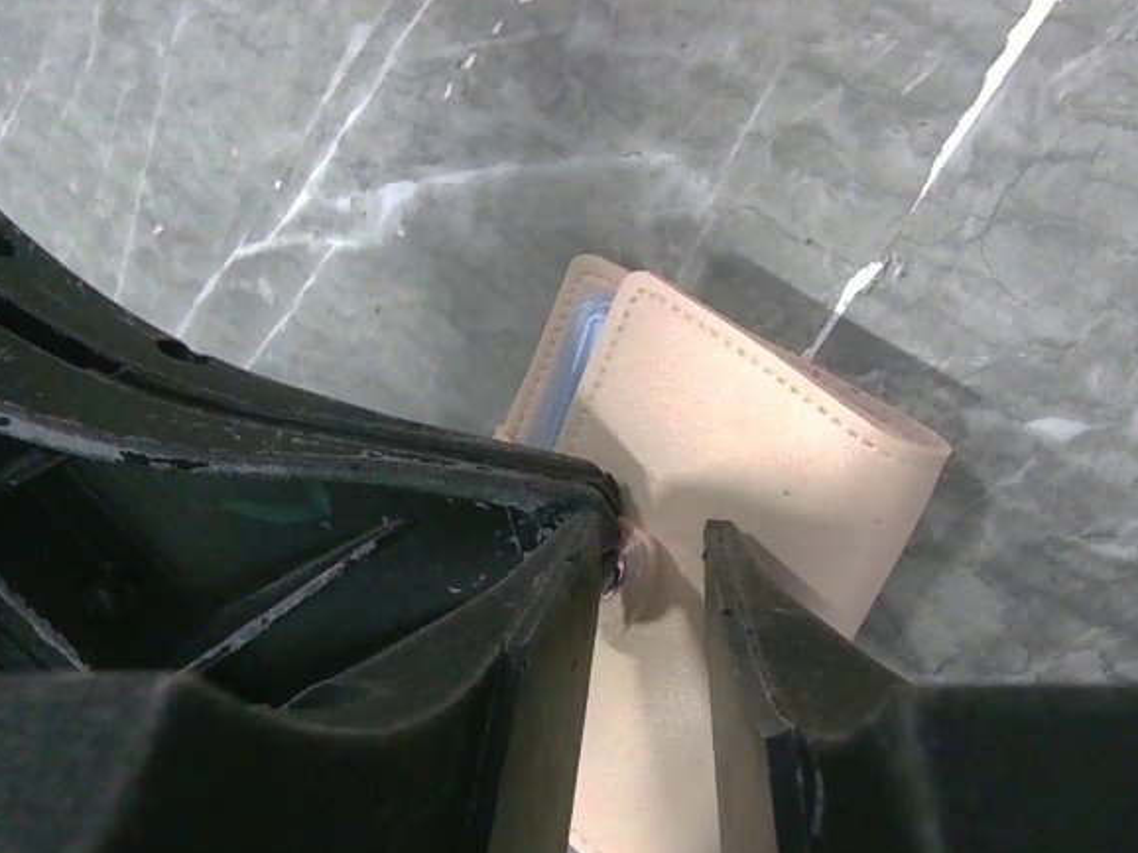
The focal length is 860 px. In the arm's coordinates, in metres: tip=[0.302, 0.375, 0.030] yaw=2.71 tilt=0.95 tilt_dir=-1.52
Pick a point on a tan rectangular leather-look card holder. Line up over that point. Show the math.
Tan rectangular leather-look card holder: pixel (731, 436)
Spot straight below the gripper: (718, 519)
Error right in the picture ≈ 0.013 m
Error up in the picture ≈ 0.018 m
Picture right, in the arm's axes = (cos(yaw), sin(yaw)) = (cos(2.71), sin(2.71)) = (-0.908, 0.418)
Picture up, in the arm's axes = (-sin(yaw), cos(yaw)) = (-0.418, -0.908)
Move = error right * picture right + error up * picture up = 0.013 * (-0.908, 0.418) + 0.018 * (-0.418, -0.908) = (-0.019, -0.011) m
New position = tip + move = (0.302, 0.375) + (-0.019, -0.011) = (0.283, 0.364) m
Distance to move = sqrt((-0.019)^2 + (-0.011)^2) = 0.022 m
Lined up before moving (within 0.02 m)? 0.022 >= 0.02, so no
